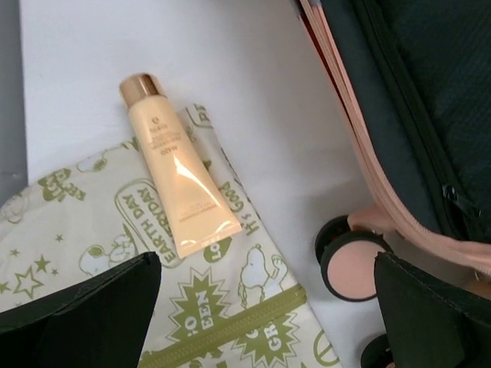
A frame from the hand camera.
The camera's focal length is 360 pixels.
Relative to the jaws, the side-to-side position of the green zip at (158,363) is 9 centimeters left.
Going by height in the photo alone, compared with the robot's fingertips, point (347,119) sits higher.
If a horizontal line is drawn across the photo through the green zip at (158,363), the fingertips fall above it.
